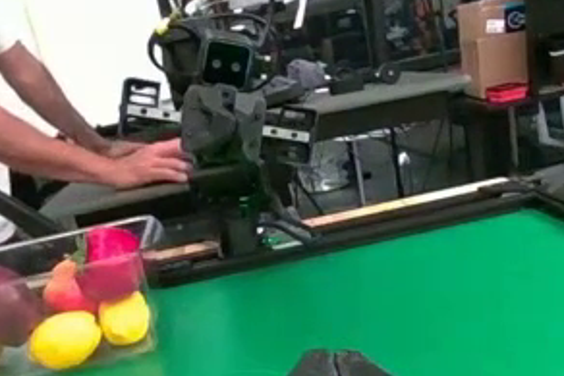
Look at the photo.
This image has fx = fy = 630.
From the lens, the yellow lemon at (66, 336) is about 57.4 cm away.
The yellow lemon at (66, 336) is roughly 6.5 cm across.
